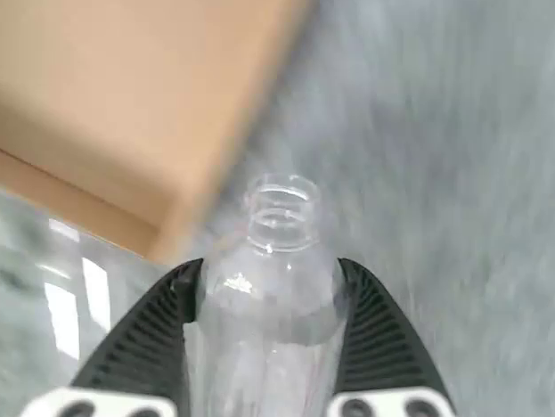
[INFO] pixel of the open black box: no open black box in this image
[INFO] depth of the cardboard box at 126,83 (cm): 21.3
